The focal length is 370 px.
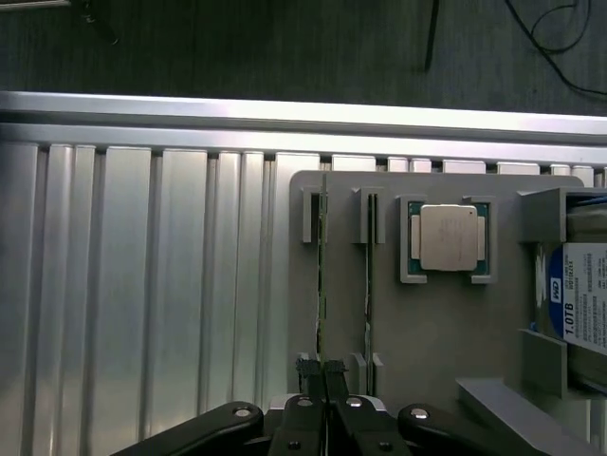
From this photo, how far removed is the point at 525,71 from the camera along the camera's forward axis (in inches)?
45.00

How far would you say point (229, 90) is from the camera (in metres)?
1.095

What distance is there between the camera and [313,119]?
0.265 m

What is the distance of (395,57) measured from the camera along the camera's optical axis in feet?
3.691

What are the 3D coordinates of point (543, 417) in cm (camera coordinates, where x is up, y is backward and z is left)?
(-10.1, -20.1, -13.2)

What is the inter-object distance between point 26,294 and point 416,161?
0.946 ft

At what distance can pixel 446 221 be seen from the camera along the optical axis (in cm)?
24.3

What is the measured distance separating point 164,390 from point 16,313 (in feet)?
0.378

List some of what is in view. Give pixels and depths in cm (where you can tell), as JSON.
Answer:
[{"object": "ribbed metal table", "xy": [143, 285], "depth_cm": 25.8}, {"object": "square silver CPU", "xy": [449, 237], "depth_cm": 24.2}, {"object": "blue-labelled hard drive", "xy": [580, 304], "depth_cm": 21.1}, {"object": "grey fixture tray", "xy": [427, 323], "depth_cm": 25.3}, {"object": "ram", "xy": [323, 275]}]

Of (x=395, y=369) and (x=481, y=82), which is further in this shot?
(x=481, y=82)

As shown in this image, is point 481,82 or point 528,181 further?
point 481,82

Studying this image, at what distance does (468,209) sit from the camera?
0.243 metres

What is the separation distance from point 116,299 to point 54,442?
0.346 ft

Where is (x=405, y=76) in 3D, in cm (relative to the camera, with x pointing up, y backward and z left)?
(47.1, -112.4, -31.1)

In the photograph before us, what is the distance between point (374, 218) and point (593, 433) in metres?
0.226

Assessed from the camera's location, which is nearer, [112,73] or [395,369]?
[395,369]

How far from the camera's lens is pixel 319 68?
1.112 meters

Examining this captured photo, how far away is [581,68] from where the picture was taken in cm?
115.2
